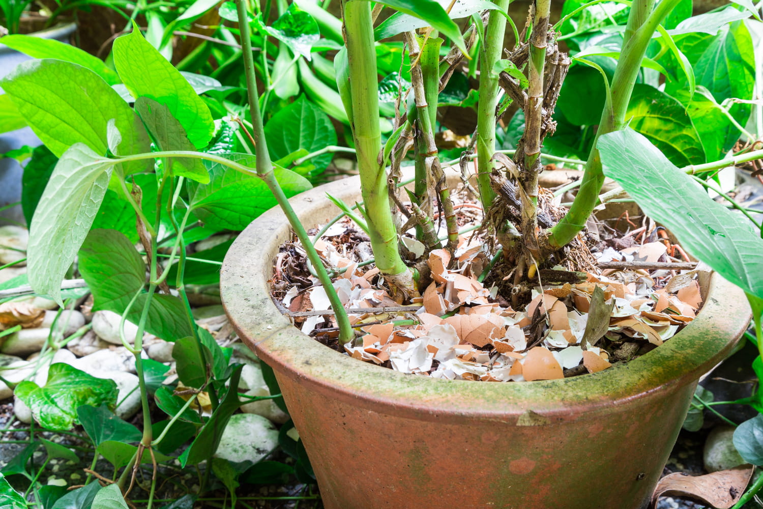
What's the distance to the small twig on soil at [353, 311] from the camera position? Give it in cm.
About 58 cm
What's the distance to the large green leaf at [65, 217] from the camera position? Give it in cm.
About 45 cm
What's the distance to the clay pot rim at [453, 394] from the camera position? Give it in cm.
About 47 cm
